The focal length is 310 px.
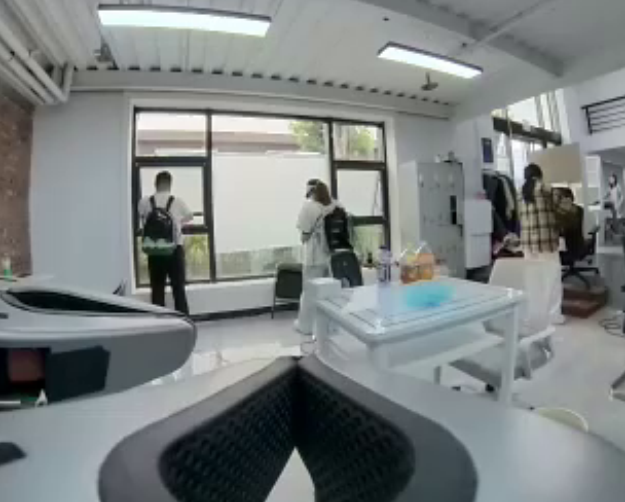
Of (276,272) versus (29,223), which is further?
(276,272)

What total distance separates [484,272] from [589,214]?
2.19 metres

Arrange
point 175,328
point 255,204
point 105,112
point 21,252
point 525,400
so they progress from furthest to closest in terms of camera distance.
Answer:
point 255,204 → point 105,112 → point 21,252 → point 525,400 → point 175,328

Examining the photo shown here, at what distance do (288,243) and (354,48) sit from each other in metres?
2.53

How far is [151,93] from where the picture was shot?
3069 mm

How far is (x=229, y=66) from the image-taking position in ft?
10.06

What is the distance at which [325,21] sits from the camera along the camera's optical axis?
2334mm

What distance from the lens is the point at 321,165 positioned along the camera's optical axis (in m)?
4.25

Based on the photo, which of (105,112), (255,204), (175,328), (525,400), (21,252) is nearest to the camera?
(175,328)

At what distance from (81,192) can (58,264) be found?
844 millimetres

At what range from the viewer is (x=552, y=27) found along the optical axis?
215.9 cm

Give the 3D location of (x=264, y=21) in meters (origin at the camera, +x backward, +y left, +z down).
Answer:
(-1.781, 0.327, -1.571)

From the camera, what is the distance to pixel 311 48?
279.1 cm

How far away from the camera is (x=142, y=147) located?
3.34 m

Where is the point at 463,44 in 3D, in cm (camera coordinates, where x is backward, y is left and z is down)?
(-265.8, -162.1, -211.9)

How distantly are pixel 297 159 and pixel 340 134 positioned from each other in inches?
31.22

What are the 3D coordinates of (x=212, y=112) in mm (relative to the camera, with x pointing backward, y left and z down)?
(-3602, 1278, -1757)

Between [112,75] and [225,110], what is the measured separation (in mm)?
1441

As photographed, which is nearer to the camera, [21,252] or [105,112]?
[21,252]

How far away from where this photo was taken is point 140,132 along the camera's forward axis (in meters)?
3.31

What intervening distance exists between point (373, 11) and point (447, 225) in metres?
3.09

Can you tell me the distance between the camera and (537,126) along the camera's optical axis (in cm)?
502.7

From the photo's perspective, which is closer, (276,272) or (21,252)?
(21,252)
